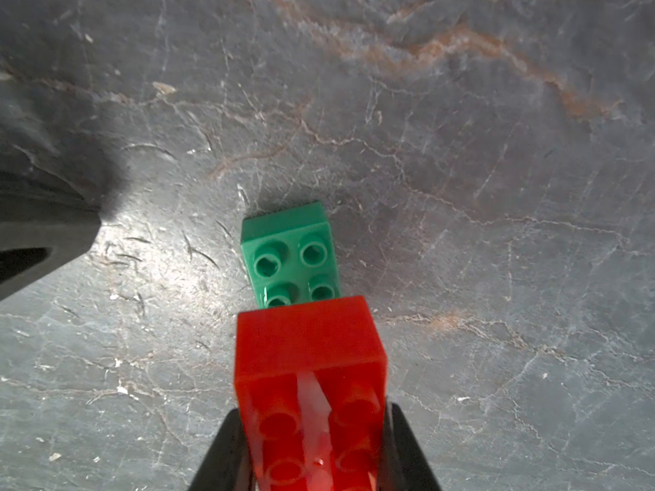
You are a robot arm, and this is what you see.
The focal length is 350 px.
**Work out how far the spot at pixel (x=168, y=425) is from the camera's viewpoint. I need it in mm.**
Approximately 171 mm.

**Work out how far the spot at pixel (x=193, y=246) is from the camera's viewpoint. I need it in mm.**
Approximately 134 mm.

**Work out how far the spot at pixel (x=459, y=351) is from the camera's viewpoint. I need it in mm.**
Approximately 184 mm.

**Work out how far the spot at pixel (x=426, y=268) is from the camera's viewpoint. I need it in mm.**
Approximately 159 mm.

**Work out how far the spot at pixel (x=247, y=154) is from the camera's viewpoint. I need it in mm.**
Approximately 124 mm.

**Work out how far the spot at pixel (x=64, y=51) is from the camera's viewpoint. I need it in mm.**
Approximately 101 mm.

